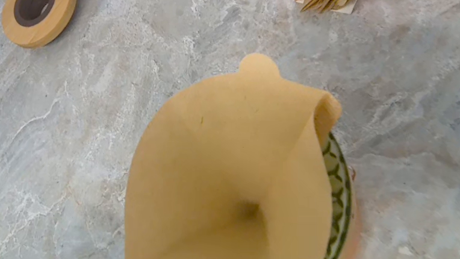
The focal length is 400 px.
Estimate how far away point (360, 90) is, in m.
0.327
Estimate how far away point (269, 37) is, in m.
0.372
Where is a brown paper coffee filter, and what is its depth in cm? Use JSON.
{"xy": [227, 193], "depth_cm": 21.9}
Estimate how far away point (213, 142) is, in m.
0.203
